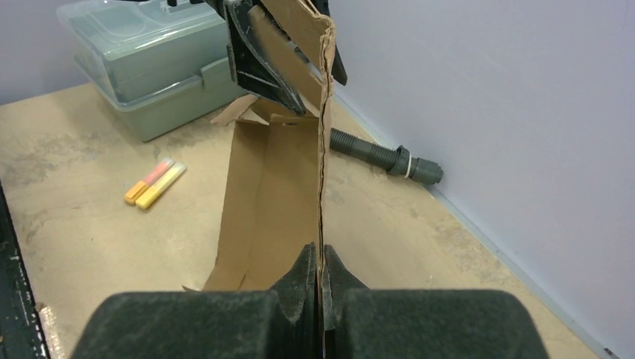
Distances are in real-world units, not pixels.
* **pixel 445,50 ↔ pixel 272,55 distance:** 42 cm.
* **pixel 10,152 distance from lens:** 64 cm.
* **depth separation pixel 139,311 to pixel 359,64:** 75 cm.
